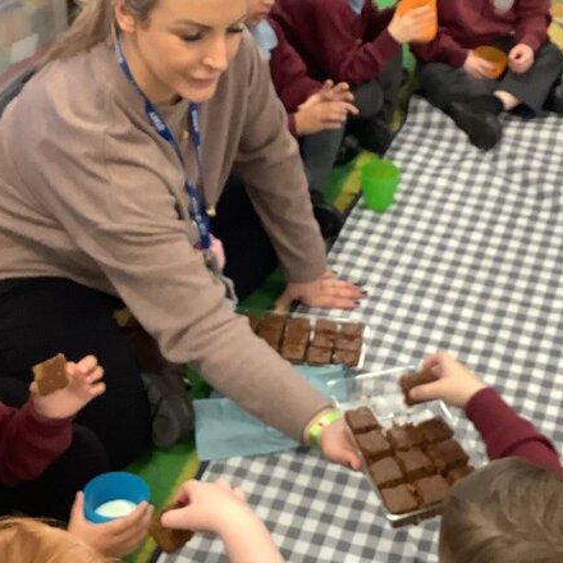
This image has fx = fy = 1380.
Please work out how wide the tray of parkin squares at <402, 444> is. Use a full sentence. To fit around the tray of parkin squares at <402, 444>, the fingers should spread 0.16 m.
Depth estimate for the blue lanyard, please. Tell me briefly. The depth of the blue lanyard is 2.15 m.
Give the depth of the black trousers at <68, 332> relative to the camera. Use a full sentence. Seen from the camera, the black trousers at <68, 332> lie at a depth of 2.23 m.
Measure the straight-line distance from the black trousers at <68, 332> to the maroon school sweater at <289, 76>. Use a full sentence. The estimated distance from the maroon school sweater at <289, 76> to the black trousers at <68, 332> is 0.85 m.
